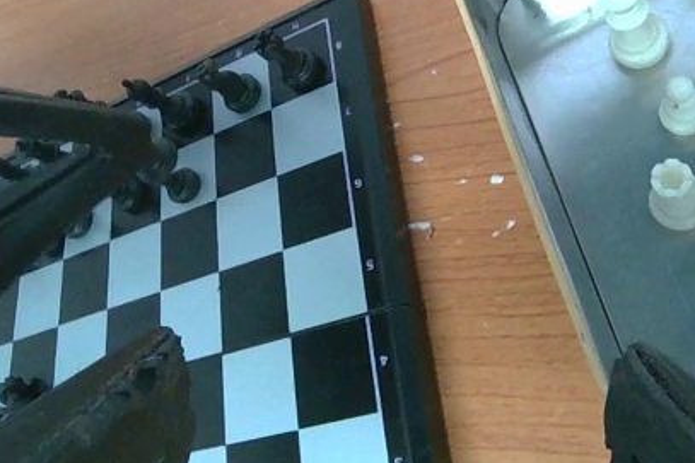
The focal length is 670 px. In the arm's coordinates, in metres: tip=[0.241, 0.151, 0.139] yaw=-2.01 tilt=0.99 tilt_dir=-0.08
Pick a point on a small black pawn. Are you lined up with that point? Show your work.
Small black pawn: pixel (243, 91)
Where the gripper would land if lowered straight down: (608, 399)
Gap right in the picture ≈ -0.133 m
Gap up in the picture ≈ 0.124 m
Picture right, in the arm's axes = (cos(yaw), sin(yaw)) = (cos(-2.01), sin(-2.01)) = (-0.425, -0.905)
Picture up, in the arm's axes = (-sin(yaw), cos(yaw)) = (0.905, -0.425)
Move = gap right × picture right + gap up × picture up = -0.133 × (-0.425, -0.905) + 0.124 × (0.905, -0.425) = (0.169, 0.068) m
Target = tip + move = (0.241, 0.151) + (0.169, 0.068) = (0.410, 0.219) m
Distance to move = √(0.169² + 0.068²) = 0.182 m
Lined up (within 0.02 m)? 0.182 ≥ 0.02, so no
